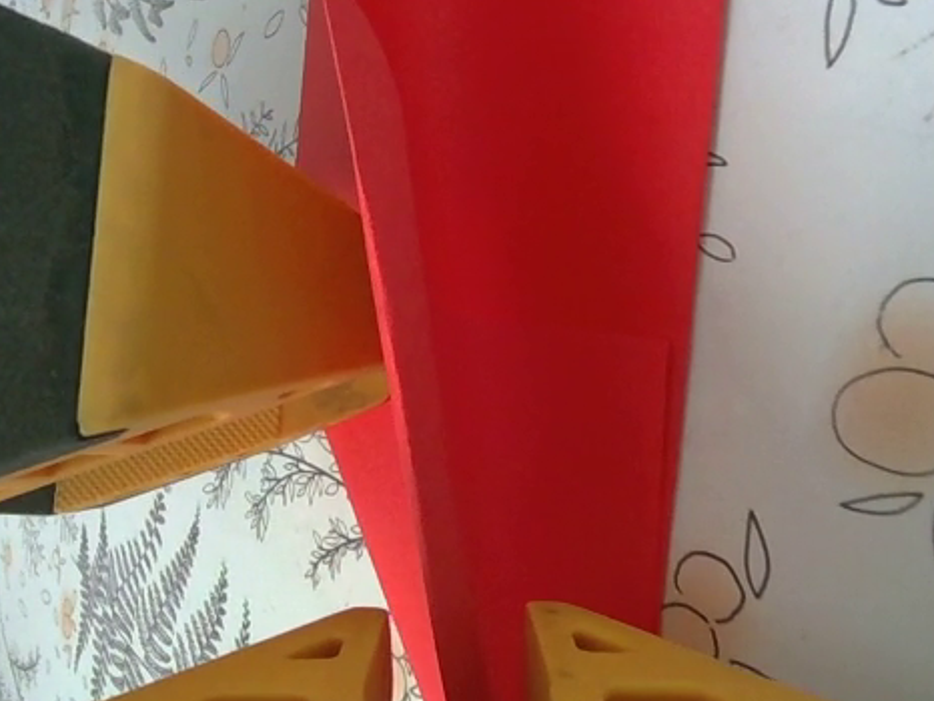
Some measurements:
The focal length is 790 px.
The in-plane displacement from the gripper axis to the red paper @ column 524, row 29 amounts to 1 cm to the right and 6 cm up.
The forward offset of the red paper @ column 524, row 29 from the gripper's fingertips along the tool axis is 5 cm.
